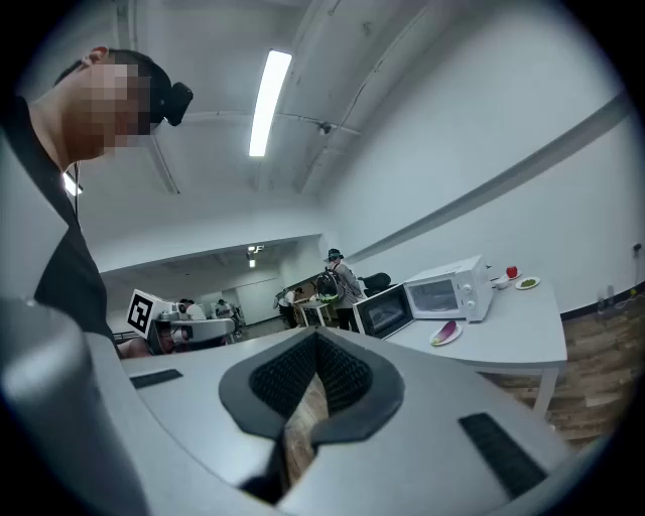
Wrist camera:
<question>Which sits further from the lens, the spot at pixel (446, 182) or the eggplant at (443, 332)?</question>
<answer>The spot at pixel (446, 182) is the farther one.</answer>
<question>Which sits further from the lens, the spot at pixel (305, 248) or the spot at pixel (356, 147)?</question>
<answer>The spot at pixel (305, 248) is the farther one.</answer>
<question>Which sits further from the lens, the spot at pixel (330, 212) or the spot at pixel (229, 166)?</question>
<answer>The spot at pixel (330, 212) is the farther one.</answer>
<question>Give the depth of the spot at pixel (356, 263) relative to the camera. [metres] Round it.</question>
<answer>The spot at pixel (356, 263) sits about 3.0 metres away.</answer>
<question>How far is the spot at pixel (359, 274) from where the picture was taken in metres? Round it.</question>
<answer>Its depth is about 3.0 metres.</answer>
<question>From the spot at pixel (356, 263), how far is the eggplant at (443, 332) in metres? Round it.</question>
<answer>That's roughly 2.5 metres.</answer>
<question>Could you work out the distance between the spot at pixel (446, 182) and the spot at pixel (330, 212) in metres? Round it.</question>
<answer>approx 2.3 metres</answer>
